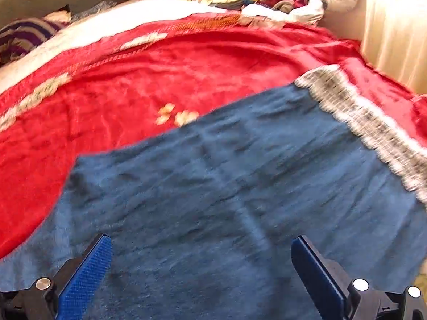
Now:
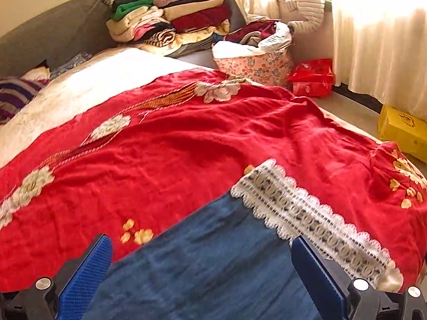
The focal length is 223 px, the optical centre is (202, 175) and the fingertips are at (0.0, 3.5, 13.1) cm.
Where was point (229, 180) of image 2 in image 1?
[287, 79]
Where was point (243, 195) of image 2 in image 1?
[310, 86]
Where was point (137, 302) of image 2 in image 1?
[182, 181]
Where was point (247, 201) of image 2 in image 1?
[314, 93]
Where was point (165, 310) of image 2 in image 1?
[224, 194]
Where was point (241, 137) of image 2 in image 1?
[294, 53]
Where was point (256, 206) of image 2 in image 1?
[323, 100]
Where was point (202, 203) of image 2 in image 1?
[262, 90]
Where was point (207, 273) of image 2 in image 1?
[281, 151]
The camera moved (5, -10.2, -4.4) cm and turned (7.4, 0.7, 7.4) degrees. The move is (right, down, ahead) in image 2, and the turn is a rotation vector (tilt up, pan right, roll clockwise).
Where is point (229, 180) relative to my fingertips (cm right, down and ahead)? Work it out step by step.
Same point in image 1: (287, 79)
Lens distortion: too large to triangulate
Depth ≈ 29.6 cm
Right of the camera = (x − centre x) × depth ÷ focal length = (229 − 202) × 29.6 ÷ 223 = 3.6 cm
Down from the camera = (y − centre y) × depth ÷ focal length = (180 − 175) × 29.6 ÷ 223 = 0.7 cm
Offset = (right, down, depth) − fingertips = (3.6, 0.7, 29.6) − (0.0, 3.5, 13.1) = (3.6, -2.8, 16.5) cm
If I closed now, would that point be between the fingertips? no
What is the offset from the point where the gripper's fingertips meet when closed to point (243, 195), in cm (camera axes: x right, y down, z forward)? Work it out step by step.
Same point in image 1: (310, 86)
Lens distortion: too large to triangulate
Depth ≈ 25.5 cm
Right of the camera = (x − centre x) × depth ÷ focal length = (243 − 202) × 25.5 ÷ 223 = 4.7 cm
Down from the camera = (y − centre y) × depth ÷ focal length = (195 − 175) × 25.5 ÷ 223 = 2.3 cm
Offset = (right, down, depth) − fingertips = (4.7, 2.3, 25.5) − (0.0, 3.5, 13.1) = (4.7, -1.2, 12.4) cm
If I closed now, would that point be between the fingertips? no
